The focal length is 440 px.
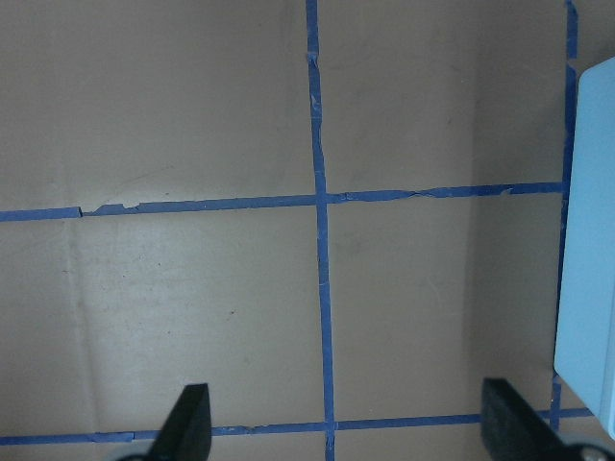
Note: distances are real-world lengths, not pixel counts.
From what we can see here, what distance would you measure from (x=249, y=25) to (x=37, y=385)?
0.42 metres

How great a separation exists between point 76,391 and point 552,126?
0.54 metres

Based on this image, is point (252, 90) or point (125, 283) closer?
point (252, 90)

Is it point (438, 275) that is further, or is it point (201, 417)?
point (438, 275)

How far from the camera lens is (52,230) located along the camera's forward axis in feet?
1.41

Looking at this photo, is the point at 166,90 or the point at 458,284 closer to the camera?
the point at 166,90

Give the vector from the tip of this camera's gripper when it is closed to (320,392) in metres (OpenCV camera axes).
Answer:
(-0.003, 0.112, 0.304)

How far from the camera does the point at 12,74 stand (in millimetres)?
405

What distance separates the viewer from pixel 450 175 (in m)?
0.43

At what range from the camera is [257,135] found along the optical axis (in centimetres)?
41.8

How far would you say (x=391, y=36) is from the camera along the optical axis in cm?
40.3

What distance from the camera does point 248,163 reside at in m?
0.42

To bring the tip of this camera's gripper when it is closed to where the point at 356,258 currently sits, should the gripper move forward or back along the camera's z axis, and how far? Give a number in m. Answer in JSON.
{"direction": "forward", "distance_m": 0.280}

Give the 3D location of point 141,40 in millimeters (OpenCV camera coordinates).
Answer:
(-155, -169, 402)

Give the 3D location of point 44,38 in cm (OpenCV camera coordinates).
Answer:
(-24.4, -17.1, 40.0)

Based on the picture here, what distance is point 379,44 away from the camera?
405 mm

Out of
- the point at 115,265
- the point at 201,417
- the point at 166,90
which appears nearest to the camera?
the point at 201,417

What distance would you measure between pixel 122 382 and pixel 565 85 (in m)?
0.52

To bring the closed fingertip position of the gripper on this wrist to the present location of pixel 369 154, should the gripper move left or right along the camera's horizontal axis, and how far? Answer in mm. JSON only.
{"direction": "right", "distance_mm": 43}

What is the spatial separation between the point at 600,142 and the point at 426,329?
0.762 ft

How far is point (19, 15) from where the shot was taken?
396 millimetres

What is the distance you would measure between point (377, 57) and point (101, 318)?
370 millimetres

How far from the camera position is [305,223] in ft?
1.42

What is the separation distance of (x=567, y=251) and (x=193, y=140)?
37.5 centimetres

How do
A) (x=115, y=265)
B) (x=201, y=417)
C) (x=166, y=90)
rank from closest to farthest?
(x=201, y=417) < (x=166, y=90) < (x=115, y=265)

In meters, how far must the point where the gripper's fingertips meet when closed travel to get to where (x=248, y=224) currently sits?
0.29

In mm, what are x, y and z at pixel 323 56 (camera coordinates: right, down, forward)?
(9, -157, 406)
